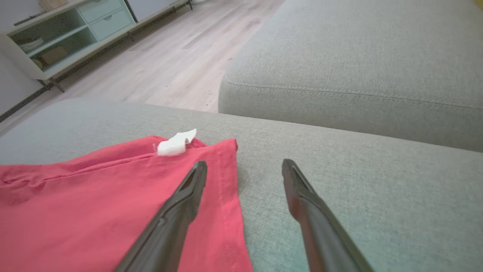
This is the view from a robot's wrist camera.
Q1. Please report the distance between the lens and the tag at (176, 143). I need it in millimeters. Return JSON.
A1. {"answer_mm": 172}

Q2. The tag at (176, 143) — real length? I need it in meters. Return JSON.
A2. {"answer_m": 0.036}

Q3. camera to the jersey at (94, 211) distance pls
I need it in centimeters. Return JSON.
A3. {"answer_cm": 14.4}

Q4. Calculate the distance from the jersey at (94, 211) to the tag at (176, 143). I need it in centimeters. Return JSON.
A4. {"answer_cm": 8.3}

